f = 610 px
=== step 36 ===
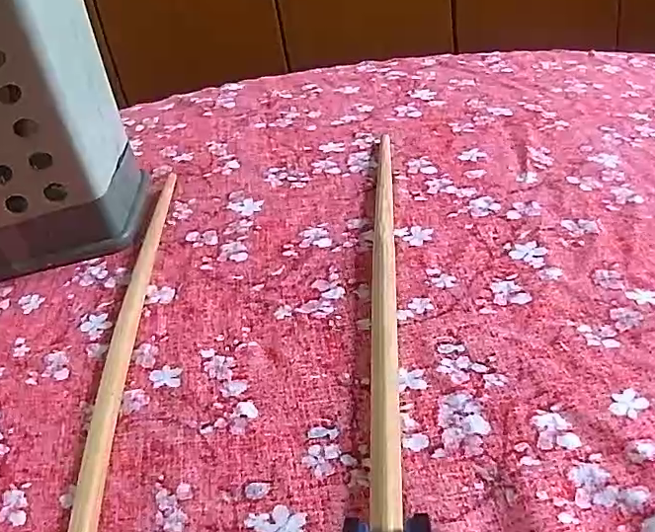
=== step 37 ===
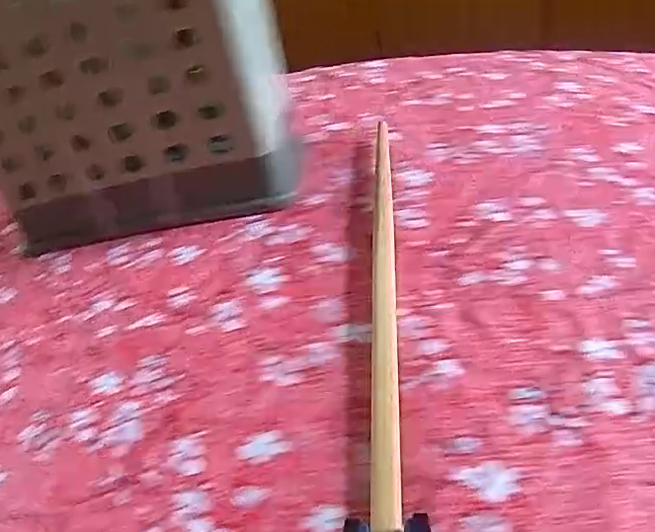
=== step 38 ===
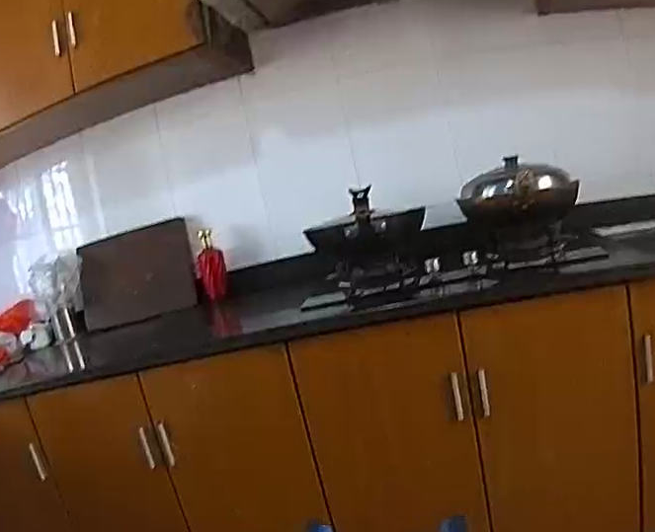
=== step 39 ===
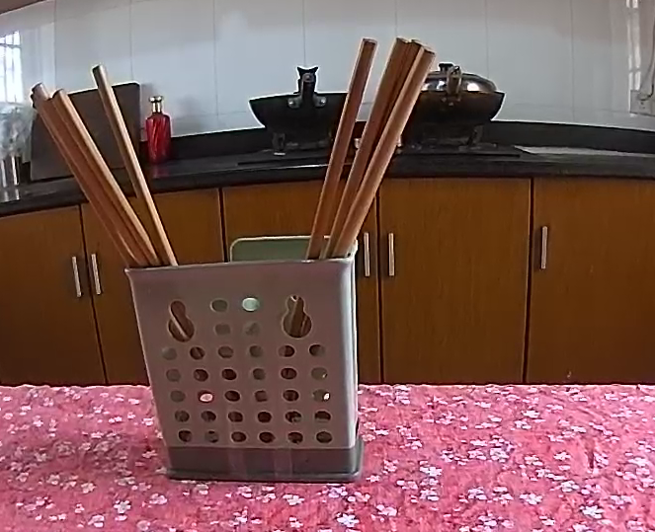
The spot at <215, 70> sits 1960 mm from the camera.
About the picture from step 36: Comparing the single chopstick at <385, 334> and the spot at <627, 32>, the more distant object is the spot at <627, 32>.
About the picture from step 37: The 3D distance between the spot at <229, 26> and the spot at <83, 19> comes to 51 mm.
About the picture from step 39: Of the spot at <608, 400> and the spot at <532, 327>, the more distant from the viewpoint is the spot at <532, 327>.
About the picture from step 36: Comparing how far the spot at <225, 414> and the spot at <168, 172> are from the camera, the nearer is the spot at <225, 414>.
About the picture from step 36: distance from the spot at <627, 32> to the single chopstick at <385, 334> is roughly 1475 mm
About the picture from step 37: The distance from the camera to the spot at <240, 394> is 164 mm.
